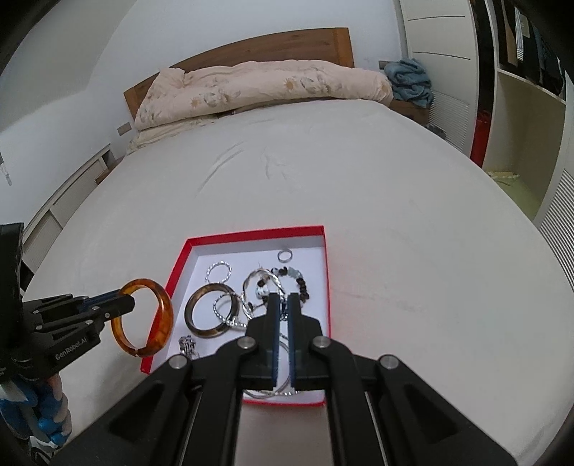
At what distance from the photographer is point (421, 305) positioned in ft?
0.697

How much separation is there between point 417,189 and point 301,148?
0.325 m

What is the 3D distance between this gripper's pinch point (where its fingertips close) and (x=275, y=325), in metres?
0.038

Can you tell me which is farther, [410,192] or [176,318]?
[410,192]

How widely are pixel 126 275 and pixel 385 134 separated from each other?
2.513 ft

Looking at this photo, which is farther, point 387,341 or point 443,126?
point 443,126

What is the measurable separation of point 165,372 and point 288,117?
0.976 m

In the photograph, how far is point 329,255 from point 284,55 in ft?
5.158

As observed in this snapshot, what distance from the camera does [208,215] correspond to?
0.413 m

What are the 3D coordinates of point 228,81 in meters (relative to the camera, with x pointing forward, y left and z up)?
(1.039, 0.338, 0.953)

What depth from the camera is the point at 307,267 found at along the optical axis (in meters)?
0.275

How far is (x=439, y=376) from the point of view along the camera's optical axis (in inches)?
5.89

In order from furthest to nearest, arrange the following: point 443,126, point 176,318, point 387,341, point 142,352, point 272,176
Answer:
point 443,126 > point 272,176 > point 176,318 > point 387,341 > point 142,352

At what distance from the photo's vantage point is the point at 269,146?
614 mm

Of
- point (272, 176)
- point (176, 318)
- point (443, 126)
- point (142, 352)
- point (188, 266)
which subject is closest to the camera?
point (142, 352)

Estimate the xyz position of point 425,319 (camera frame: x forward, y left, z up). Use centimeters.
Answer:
(19.9, -15.8, -8.9)

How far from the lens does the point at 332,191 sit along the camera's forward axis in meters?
0.395

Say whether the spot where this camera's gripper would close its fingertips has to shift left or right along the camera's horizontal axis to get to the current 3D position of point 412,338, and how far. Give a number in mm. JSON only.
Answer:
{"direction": "right", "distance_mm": 135}

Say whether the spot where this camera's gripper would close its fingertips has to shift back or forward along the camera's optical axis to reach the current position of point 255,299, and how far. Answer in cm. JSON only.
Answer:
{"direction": "forward", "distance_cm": 12.9}

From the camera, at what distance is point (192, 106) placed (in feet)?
3.401

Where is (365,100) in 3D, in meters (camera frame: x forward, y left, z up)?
(0.965, -0.441, 0.759)

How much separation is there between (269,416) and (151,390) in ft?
0.561

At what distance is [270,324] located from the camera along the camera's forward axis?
92 mm

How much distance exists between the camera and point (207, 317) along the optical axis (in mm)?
252

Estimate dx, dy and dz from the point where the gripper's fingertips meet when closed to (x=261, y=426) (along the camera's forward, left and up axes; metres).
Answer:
(0.026, 0.024, -0.143)

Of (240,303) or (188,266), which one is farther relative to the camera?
(188,266)

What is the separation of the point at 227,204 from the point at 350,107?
0.827 metres
